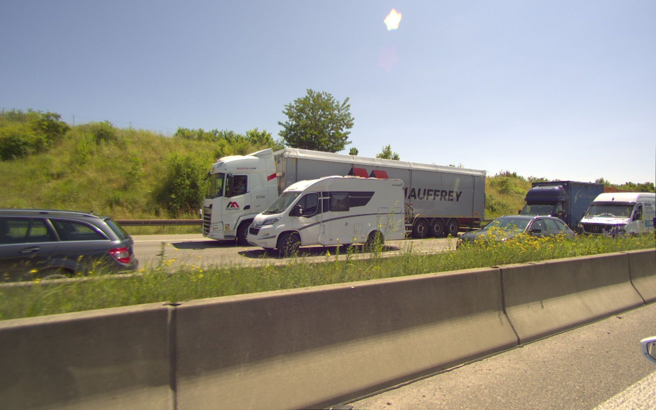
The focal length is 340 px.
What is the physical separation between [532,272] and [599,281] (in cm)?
182

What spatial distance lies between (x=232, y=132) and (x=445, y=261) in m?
37.2

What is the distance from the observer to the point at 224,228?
13277 mm

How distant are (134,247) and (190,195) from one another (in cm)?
1807

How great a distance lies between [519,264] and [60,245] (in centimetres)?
637

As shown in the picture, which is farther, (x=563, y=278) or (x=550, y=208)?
(x=550, y=208)

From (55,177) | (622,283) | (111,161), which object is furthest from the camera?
(111,161)

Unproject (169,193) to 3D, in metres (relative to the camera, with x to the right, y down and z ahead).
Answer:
(-10.50, -0.85, 21.96)

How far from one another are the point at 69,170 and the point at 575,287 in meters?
27.8

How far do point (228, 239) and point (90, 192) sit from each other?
12.3 metres

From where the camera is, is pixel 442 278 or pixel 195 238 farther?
pixel 195 238

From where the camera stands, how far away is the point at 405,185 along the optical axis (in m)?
13.2

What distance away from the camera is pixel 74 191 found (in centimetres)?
2061

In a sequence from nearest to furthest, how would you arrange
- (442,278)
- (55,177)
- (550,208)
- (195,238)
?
(442,278)
(195,238)
(550,208)
(55,177)

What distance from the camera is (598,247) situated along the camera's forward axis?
5777 millimetres

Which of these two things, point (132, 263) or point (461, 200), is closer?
point (132, 263)

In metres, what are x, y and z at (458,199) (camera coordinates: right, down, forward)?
(7.66, -0.50, 20.16)

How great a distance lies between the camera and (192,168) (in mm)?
23004

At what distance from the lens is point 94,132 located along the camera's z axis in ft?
88.0

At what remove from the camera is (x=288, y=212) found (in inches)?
428

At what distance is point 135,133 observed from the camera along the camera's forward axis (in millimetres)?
30031

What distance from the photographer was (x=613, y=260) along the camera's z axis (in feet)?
17.9

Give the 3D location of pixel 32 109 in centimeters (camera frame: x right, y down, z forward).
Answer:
(-2627, -832, 2971)
